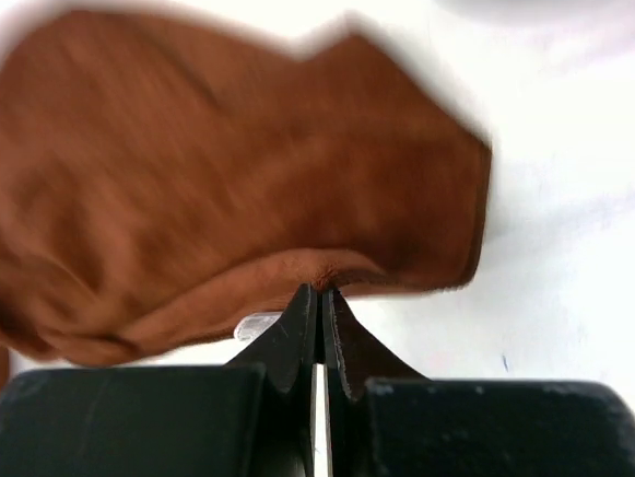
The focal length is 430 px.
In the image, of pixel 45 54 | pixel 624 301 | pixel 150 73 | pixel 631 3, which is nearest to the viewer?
pixel 631 3

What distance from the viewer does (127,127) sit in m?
0.262

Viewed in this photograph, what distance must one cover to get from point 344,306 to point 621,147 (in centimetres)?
14.5

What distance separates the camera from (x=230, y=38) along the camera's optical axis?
232mm

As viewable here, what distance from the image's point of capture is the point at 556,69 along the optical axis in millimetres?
181

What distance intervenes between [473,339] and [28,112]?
31.0 cm

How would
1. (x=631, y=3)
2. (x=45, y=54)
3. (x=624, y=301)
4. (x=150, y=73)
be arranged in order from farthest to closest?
(x=45, y=54) → (x=150, y=73) → (x=624, y=301) → (x=631, y=3)

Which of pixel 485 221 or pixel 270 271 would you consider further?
pixel 270 271

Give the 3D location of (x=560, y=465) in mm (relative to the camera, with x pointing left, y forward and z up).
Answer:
(-17, 29, -16)

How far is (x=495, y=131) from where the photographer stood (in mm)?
194

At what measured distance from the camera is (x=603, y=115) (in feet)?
0.584

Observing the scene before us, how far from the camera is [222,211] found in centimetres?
24.7

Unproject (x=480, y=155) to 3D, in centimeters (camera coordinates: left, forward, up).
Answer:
(-7.6, 19.9, 3.8)

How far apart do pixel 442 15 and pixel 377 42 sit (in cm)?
3.1

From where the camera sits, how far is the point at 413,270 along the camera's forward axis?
0.713ft

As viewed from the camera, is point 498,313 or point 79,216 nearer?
point 498,313

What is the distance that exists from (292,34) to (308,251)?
0.365 feet

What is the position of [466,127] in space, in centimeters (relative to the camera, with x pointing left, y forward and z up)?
(-6.9, 19.9, 5.2)

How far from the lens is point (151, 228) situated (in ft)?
0.864

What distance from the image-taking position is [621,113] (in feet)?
0.576

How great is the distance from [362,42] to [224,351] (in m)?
0.195

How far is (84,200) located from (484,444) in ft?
0.978

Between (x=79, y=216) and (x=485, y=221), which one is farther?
(x=79, y=216)
